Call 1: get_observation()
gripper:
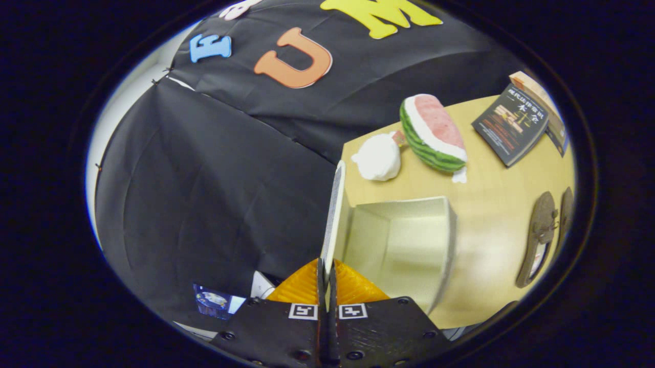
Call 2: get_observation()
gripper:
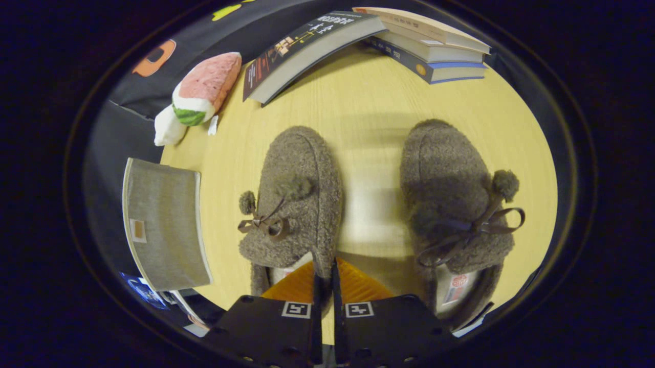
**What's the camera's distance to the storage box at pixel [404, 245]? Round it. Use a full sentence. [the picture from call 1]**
The z-distance from the camera to the storage box at pixel [404, 245] is 15 inches.

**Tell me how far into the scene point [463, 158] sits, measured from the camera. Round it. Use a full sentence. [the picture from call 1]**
The image puts point [463, 158] at a depth of 11 inches.

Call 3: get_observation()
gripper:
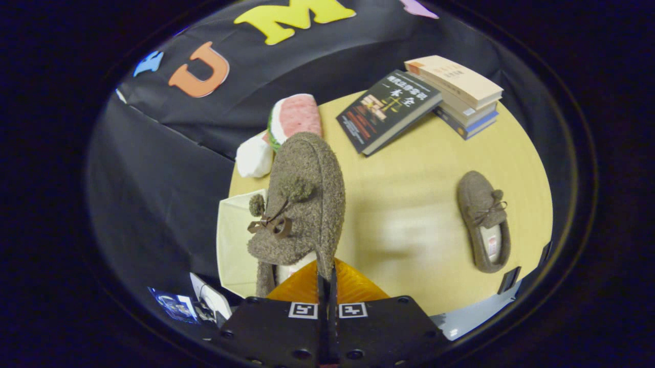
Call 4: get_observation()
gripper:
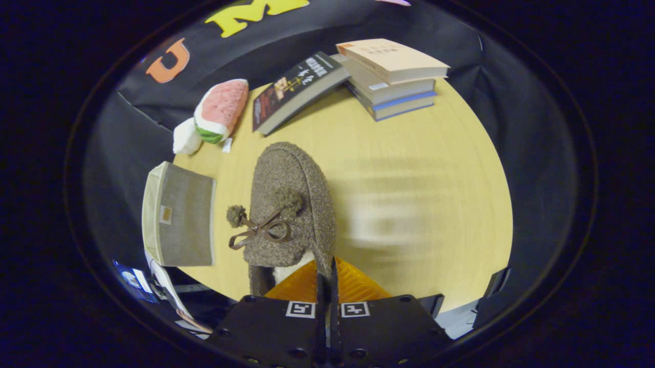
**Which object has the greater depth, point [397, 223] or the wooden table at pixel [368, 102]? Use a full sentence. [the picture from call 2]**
Of point [397, 223] and the wooden table at pixel [368, 102], the one sitting further away is the wooden table at pixel [368, 102].

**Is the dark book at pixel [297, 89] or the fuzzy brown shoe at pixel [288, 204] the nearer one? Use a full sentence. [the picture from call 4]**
Between the fuzzy brown shoe at pixel [288, 204] and the dark book at pixel [297, 89], the nearer to the camera turns out to be the fuzzy brown shoe.

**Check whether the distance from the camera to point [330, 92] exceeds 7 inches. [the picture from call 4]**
yes

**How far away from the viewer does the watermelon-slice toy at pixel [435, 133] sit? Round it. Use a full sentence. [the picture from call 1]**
The z-distance from the camera to the watermelon-slice toy at pixel [435, 133] is 12 inches.

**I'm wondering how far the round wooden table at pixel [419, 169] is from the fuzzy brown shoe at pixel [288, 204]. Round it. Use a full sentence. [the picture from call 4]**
The direct distance between the fuzzy brown shoe at pixel [288, 204] and the round wooden table at pixel [419, 169] works out to 10 inches.

